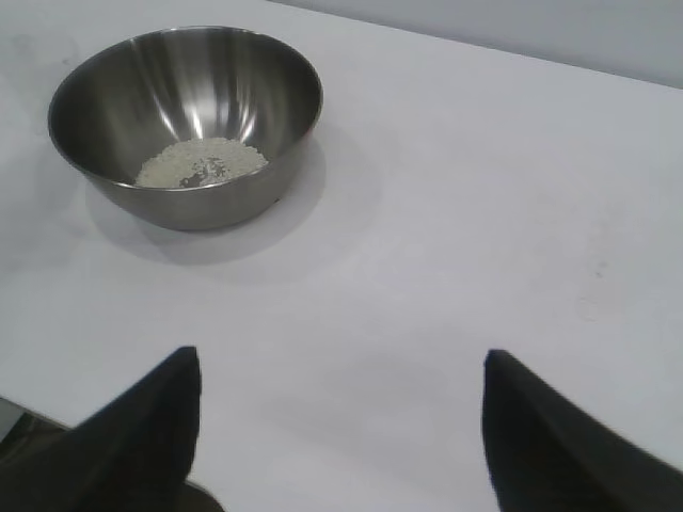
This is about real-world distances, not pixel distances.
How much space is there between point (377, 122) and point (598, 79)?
195 millimetres

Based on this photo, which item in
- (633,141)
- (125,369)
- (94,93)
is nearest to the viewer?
(125,369)

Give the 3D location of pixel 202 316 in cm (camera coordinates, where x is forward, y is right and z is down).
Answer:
(29.0, -7.5, 3.8)

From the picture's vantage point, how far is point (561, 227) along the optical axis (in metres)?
0.34

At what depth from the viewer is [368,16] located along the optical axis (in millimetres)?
510

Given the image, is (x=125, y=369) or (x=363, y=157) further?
(x=363, y=157)

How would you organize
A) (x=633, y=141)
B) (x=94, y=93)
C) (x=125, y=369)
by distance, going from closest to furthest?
1. (x=125, y=369)
2. (x=94, y=93)
3. (x=633, y=141)

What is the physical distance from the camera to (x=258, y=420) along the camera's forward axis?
25.6 cm

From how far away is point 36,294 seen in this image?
0.29 m

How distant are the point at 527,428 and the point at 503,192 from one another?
0.923ft

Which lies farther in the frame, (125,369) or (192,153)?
(192,153)

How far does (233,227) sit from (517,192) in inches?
7.29

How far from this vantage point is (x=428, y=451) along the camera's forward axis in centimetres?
25.1

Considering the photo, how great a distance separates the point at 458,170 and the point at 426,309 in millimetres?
118

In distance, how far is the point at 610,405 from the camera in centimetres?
27.0

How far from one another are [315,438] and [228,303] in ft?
0.29

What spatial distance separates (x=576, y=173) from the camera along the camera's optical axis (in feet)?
1.24

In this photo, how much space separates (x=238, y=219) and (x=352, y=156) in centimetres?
10.5

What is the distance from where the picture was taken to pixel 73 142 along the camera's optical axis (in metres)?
0.30

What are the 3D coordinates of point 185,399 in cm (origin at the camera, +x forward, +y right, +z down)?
(10.9, -3.2, 3.1)

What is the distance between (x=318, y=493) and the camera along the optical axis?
0.24 m

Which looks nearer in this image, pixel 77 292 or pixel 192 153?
pixel 77 292

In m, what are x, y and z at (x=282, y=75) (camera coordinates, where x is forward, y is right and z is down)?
(0.351, -0.040, -0.108)
